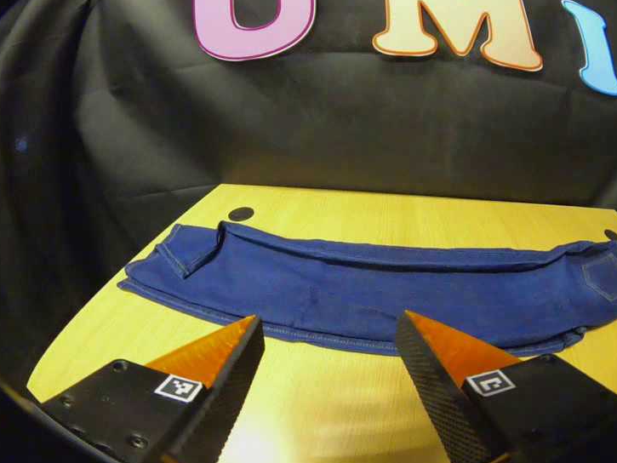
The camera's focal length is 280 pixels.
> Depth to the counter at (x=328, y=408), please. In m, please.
0.222 m
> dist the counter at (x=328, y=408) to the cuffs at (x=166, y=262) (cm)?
37.3 cm
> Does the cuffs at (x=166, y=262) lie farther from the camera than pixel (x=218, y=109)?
no
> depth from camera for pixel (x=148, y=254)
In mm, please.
458 mm
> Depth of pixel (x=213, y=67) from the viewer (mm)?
455 mm
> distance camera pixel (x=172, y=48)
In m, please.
0.430 m
